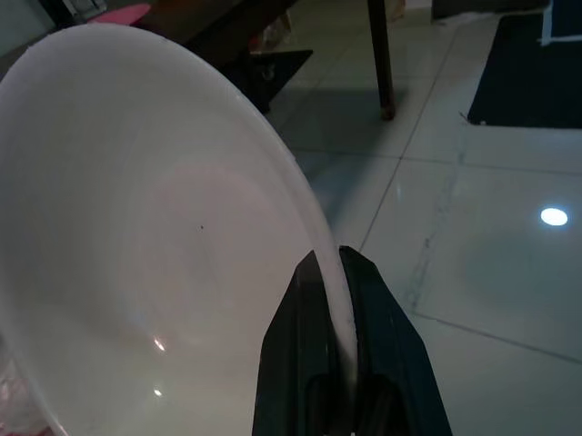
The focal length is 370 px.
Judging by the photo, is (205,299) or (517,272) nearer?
(205,299)

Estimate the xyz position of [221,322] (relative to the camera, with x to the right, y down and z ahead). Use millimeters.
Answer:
(-25, 39, 131)

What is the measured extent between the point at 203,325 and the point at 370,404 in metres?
0.087

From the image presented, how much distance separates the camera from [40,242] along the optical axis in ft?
0.480

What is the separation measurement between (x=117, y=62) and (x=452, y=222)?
987 mm

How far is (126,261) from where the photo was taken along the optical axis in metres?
0.146

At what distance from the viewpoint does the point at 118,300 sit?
0.500 feet

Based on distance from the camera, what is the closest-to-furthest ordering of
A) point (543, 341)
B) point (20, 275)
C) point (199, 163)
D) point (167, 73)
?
point (167, 73)
point (199, 163)
point (20, 275)
point (543, 341)

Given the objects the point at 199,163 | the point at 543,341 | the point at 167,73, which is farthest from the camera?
the point at 543,341

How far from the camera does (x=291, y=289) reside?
0.077 m

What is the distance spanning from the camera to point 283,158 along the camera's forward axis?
0.224ft

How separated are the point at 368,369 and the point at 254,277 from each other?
0.059 metres

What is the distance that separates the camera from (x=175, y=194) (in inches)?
4.83

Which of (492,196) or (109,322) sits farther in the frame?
(492,196)

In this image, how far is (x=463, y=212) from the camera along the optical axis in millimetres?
972

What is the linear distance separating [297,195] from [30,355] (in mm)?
149

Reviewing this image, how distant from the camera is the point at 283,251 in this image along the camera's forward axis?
10.5cm

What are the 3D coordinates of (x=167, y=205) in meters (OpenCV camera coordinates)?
(-0.042, -0.002, 0.126)

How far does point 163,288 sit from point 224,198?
0.173 ft

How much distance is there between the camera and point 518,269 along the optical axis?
33.25 inches

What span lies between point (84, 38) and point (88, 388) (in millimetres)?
134

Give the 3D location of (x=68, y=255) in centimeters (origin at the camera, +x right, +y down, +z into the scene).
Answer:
(-9.1, 1.8, 15.0)

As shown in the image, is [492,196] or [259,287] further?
[492,196]
